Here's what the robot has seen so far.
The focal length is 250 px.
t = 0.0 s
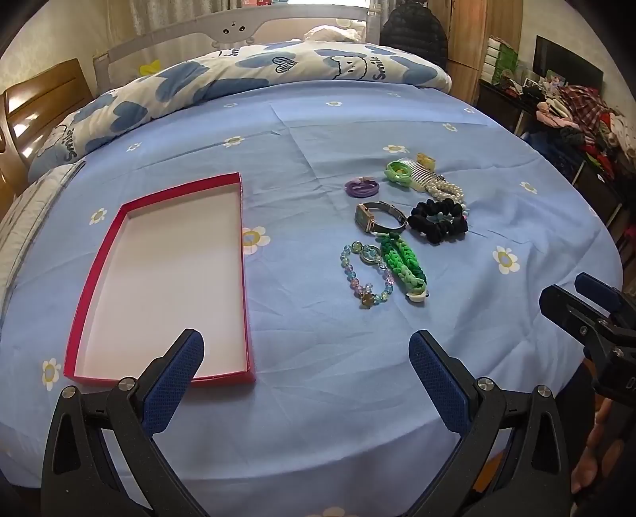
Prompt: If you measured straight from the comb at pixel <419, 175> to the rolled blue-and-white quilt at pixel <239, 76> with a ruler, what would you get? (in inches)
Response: 28.9 inches

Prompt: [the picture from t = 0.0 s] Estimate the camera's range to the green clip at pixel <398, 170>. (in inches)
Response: 14.2 inches

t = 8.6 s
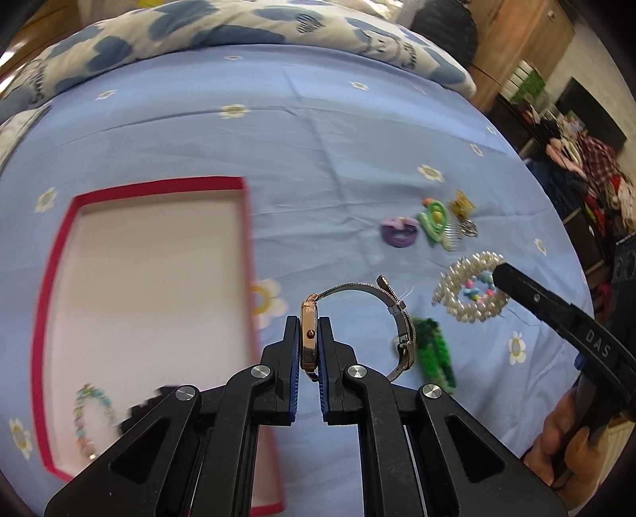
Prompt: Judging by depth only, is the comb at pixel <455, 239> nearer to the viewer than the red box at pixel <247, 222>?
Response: no

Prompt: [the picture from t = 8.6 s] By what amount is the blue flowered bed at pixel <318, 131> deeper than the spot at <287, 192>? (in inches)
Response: 2.7 inches

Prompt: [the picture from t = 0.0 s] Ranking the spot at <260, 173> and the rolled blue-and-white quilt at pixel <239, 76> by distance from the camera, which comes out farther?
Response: the rolled blue-and-white quilt at pixel <239, 76>

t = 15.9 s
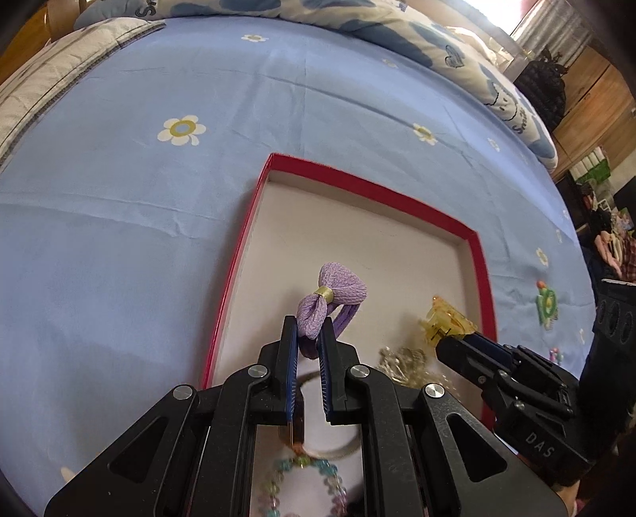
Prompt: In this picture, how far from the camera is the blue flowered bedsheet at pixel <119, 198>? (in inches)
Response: 5.6 inches

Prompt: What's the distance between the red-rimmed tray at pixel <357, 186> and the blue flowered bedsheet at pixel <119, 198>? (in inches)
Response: 7.5 inches

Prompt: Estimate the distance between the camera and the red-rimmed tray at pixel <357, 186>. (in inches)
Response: 7.5 inches

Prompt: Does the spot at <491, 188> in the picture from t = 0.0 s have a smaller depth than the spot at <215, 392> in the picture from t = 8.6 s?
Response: no

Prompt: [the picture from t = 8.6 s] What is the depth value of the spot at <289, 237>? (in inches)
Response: 9.3 inches

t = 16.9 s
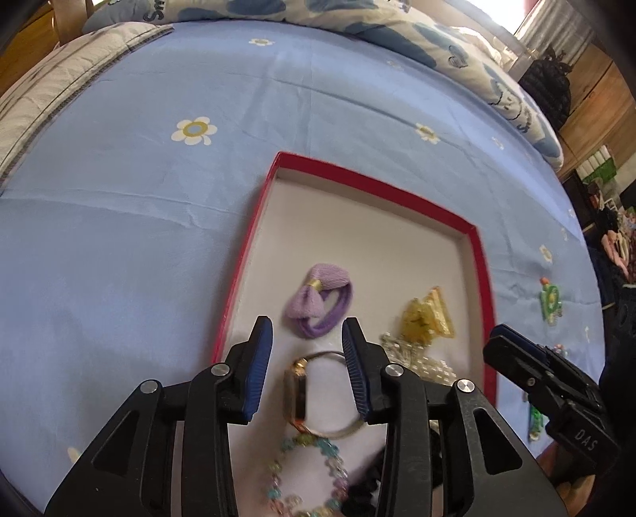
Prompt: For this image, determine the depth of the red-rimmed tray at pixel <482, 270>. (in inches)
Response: 7.7 inches

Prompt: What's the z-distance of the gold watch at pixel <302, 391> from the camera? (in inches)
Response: 4.7 inches

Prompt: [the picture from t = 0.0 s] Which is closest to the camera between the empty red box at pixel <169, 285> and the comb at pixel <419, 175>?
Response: the empty red box

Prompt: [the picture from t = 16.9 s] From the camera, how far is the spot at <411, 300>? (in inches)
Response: 7.2 inches

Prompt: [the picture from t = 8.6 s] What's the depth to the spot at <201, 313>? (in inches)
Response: 7.2 inches

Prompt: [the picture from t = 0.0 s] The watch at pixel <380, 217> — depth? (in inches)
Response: 11.9 inches

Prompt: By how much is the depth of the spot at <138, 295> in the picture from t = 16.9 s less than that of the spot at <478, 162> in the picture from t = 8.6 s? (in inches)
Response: 12.3 inches

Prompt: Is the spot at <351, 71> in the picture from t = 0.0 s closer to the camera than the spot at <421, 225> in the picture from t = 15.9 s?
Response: no

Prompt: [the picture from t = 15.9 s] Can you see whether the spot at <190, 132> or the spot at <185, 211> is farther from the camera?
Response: the spot at <190, 132>

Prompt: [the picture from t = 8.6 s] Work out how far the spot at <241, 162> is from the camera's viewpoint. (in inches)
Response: 10.7 inches

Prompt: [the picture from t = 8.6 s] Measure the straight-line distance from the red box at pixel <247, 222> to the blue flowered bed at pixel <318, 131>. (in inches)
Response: 8.3 inches

